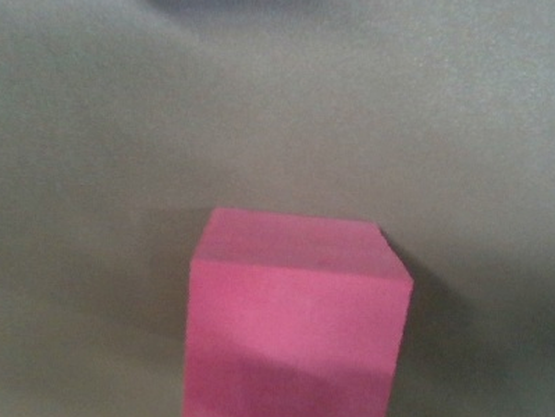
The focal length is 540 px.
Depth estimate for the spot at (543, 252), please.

Roughly 199 mm from the viewpoint.

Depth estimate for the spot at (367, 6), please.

Roughly 181 mm from the viewpoint.

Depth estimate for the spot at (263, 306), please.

Roughly 141 mm from the viewpoint.

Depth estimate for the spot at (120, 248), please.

Roughly 202 mm from the viewpoint.

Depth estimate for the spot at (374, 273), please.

Roughly 143 mm from the viewpoint.

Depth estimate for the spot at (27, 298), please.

Roughly 207 mm from the viewpoint.

